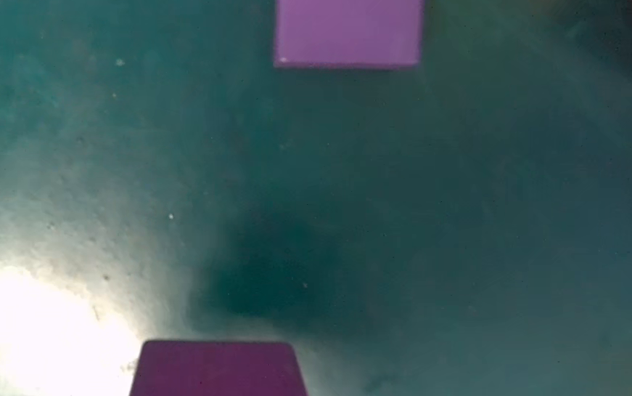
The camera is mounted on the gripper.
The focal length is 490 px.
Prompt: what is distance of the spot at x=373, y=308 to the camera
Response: 128 millimeters.

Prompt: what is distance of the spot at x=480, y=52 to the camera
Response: 124 millimeters.

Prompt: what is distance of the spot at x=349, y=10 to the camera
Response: 102 millimeters.

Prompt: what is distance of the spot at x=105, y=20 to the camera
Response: 107 millimeters.

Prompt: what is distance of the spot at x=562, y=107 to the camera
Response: 129 millimeters.

